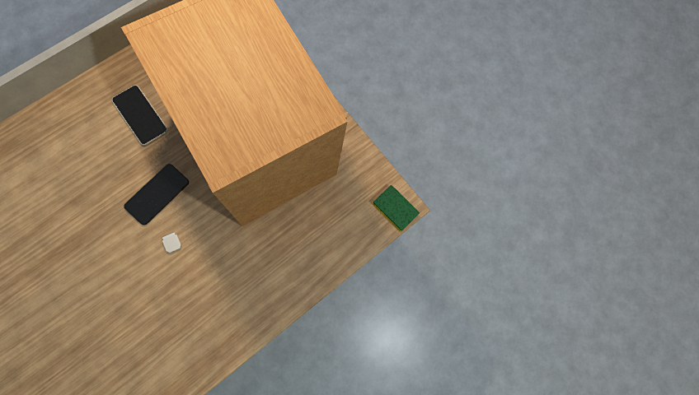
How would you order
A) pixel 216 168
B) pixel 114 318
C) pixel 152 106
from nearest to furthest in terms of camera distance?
pixel 216 168, pixel 114 318, pixel 152 106

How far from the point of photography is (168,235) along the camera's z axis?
1.046 metres

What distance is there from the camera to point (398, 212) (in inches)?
42.83

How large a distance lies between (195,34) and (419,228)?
1380 millimetres

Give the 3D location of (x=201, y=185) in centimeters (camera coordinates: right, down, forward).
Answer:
(-35.6, -2.9, 108.7)

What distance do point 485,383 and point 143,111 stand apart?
5.333 ft

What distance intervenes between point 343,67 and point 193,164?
1211 millimetres

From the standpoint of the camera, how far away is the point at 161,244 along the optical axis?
41.25 inches

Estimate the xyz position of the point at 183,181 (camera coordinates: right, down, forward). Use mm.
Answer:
(-396, -38, 1077)

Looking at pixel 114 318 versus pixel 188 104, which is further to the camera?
pixel 114 318

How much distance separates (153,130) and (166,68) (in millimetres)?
354

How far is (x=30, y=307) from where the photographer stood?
994 mm

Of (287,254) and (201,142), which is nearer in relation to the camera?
(201,142)

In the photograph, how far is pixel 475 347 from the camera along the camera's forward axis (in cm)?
188.7

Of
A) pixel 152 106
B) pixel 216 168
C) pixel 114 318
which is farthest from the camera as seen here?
pixel 152 106

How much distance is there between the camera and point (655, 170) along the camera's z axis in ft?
7.033

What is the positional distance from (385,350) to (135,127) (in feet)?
4.223

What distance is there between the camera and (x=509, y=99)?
2.165m

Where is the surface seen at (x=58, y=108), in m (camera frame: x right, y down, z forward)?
(-0.709, -0.218, 1.101)

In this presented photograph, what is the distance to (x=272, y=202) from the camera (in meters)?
1.024

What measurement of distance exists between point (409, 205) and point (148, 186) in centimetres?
62.1

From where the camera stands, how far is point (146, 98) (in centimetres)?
111.7

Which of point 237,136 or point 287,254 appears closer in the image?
point 237,136
